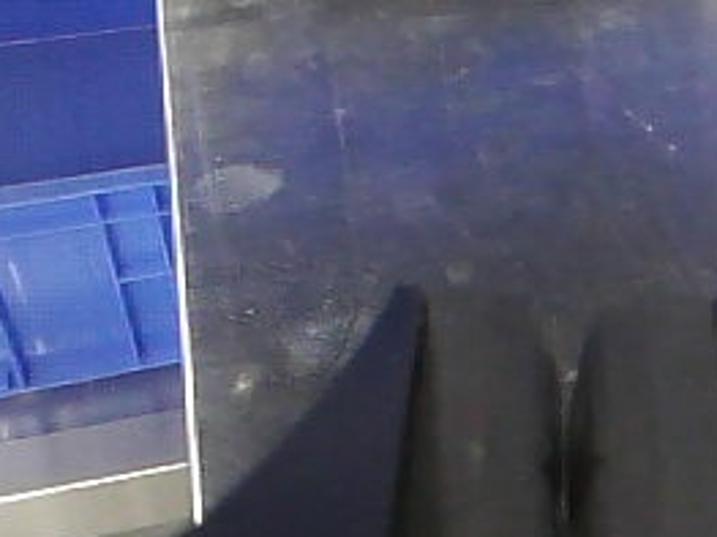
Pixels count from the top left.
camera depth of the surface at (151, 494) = 80 cm
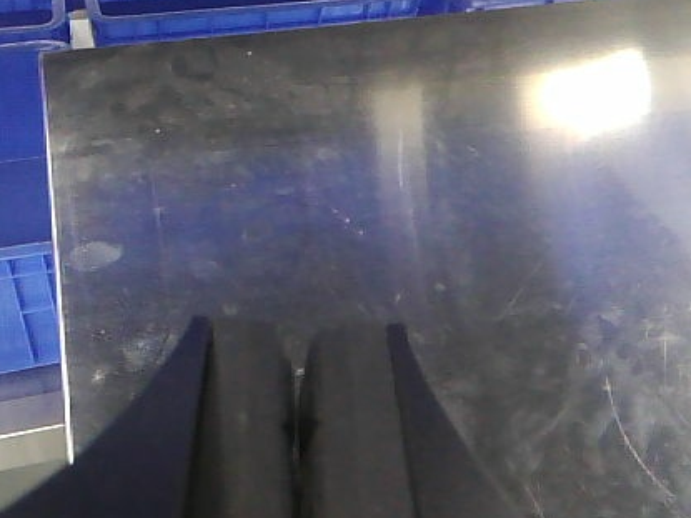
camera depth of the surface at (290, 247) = 40 cm
